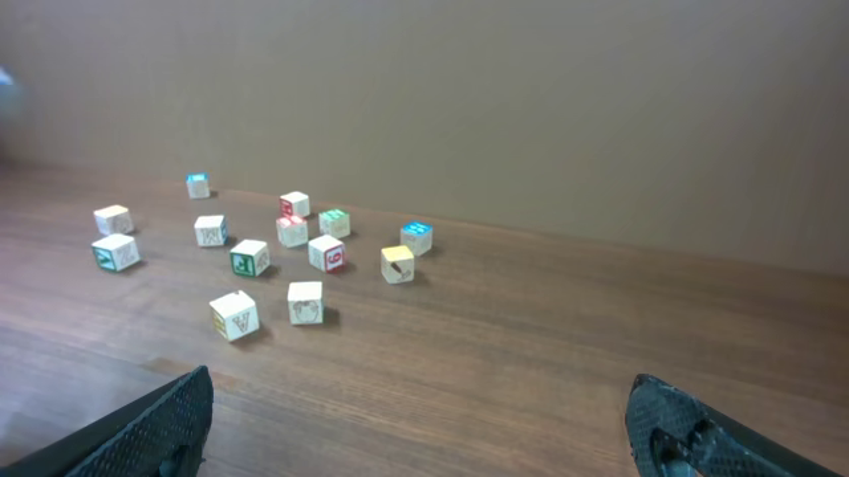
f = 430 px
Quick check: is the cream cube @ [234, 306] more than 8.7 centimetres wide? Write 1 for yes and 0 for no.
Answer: 0
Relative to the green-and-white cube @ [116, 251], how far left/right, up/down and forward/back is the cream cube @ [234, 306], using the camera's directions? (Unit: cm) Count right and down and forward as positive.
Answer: 17.3, 4.6, -9.3
